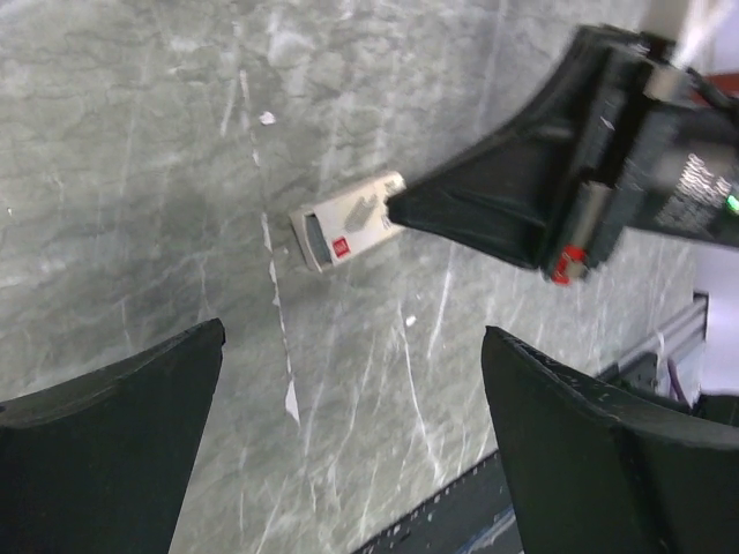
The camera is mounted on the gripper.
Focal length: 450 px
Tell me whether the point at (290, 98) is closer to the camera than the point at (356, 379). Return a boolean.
True
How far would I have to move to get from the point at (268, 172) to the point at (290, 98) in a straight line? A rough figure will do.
4 cm
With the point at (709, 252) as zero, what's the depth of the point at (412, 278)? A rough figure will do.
-34 cm
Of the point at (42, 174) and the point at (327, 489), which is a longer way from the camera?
The point at (327, 489)
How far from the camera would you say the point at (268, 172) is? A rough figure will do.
21 cm
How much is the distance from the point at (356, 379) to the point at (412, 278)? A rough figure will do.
7 cm
